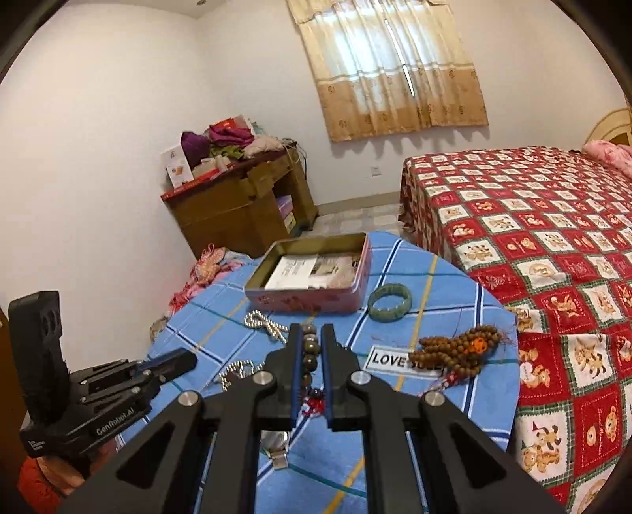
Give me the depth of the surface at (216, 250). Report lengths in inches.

53.7in.

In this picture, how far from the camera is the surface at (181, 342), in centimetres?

38.3cm.

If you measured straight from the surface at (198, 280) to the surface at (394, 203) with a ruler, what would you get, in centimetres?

181.9cm.

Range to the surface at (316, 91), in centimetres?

171.1cm.

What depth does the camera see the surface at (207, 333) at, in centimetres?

39.6cm.

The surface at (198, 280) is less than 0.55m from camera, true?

No.

